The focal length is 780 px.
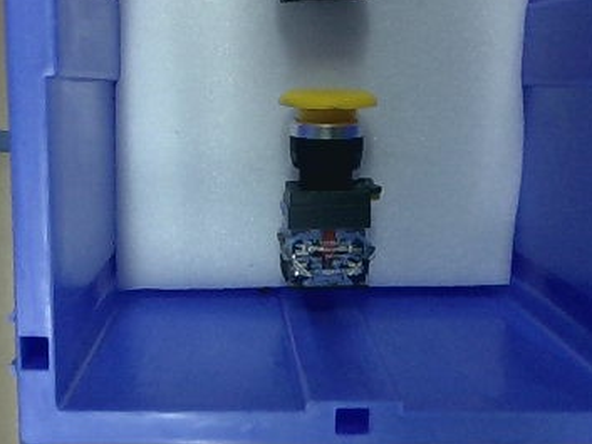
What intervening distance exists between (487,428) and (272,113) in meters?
0.153

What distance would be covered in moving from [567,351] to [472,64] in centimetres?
12.1

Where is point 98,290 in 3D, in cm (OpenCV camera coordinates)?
(-7.5, 2.6, 29.1)

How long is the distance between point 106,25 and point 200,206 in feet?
0.281

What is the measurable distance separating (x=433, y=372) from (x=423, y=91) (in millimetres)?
122

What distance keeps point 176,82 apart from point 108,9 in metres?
0.044

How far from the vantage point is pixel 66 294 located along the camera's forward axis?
0.805ft

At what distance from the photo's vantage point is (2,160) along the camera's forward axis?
1.140ft

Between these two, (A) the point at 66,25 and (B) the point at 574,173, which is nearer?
(A) the point at 66,25

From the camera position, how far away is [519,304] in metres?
0.327

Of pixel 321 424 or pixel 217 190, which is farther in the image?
pixel 217 190

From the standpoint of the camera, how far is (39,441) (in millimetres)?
233

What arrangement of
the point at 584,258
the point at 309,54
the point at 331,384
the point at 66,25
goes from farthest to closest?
the point at 309,54 → the point at 584,258 → the point at 331,384 → the point at 66,25

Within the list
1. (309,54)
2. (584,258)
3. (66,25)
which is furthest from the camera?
(309,54)

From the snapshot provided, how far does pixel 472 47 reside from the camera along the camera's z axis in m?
0.323

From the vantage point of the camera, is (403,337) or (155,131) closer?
(403,337)

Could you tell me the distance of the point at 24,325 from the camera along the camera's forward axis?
0.745ft

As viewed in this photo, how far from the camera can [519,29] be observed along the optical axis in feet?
1.058

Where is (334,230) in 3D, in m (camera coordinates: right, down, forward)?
(0.015, 0.003, 0.303)

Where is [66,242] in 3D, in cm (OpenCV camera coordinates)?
(-7.3, 0.6, 24.4)

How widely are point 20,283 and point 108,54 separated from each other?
104mm

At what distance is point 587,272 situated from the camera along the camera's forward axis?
0.276 meters

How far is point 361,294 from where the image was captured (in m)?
0.338
